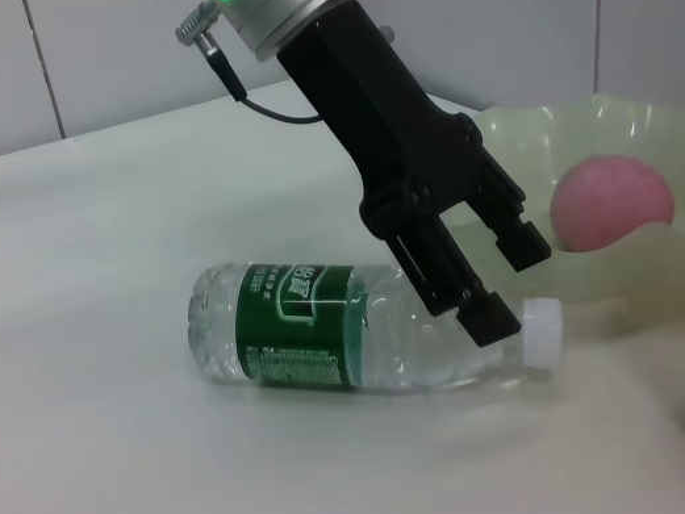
If a scanner moves across this frame left to right, which of the white cap at column 543, row 314 or the bottle at column 330, row 327 gets scanned earlier?
=> the bottle
For someone facing the camera, would it be right to tell them the white cap at column 543, row 314 is on their left compared to the bottle at column 330, row 327?
=> yes
